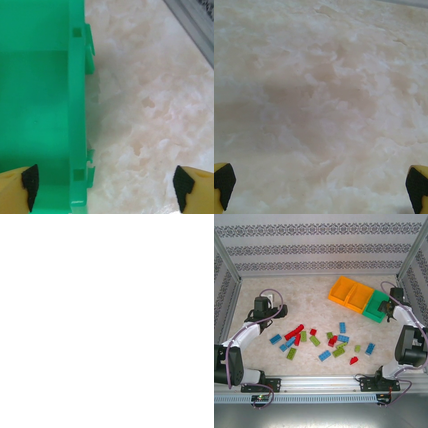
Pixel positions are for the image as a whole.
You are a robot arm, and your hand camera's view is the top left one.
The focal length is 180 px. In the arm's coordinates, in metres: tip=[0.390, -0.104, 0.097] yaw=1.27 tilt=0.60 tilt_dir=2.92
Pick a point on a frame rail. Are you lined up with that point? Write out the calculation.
Frame rail: at (211, 40)
Going straight down, the gripper lands at: (109, 155)
Gap right in the image ≈ 0.115 m
Gap up in the image ≈ 0.123 m
Image right, in the arm's axes = (cos(yaw), sin(yaw)) = (cos(1.27), sin(1.27)) = (0.296, 0.955)
Image up, in the arm's axes = (-sin(yaw), cos(yaw)) = (-0.955, 0.296)
Move = gap right · image right + gap up · image up = 0.115 · (0.296, 0.955) + 0.123 · (-0.955, 0.296) = (-0.083, 0.146) m
New position = tip + move = (0.390, -0.104) + (-0.083, 0.146) = (0.307, 0.042) m
Distance to move = √((-0.083)² + 0.146²) = 0.168 m
Lined up (within 0.02 m)? 0.168 ≥ 0.02, so no
